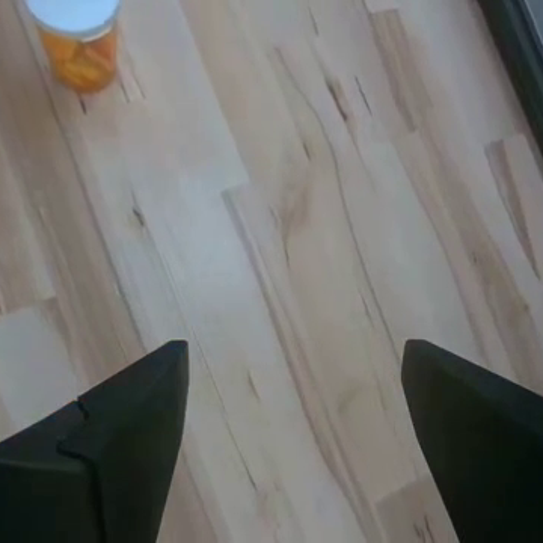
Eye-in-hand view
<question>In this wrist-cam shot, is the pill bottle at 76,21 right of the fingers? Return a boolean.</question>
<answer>False</answer>
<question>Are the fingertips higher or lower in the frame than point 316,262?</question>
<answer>Lower.</answer>
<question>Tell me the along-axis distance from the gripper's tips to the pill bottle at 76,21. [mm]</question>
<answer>162 mm.</answer>
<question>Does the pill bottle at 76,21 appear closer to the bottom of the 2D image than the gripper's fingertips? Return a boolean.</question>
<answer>False.</answer>
